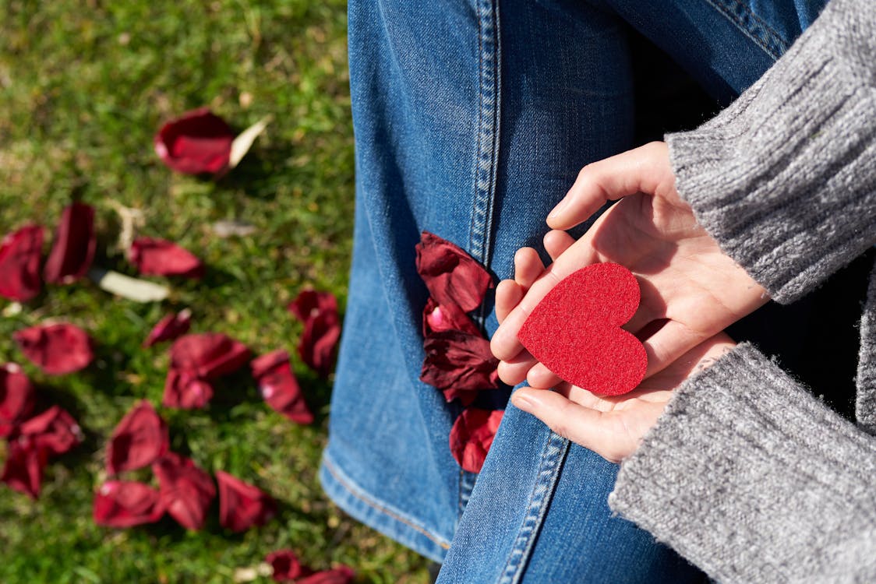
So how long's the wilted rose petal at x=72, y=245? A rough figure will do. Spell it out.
three inches
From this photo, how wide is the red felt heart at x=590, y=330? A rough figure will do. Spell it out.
three inches
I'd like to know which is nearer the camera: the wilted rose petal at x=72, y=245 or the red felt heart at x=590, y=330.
the red felt heart
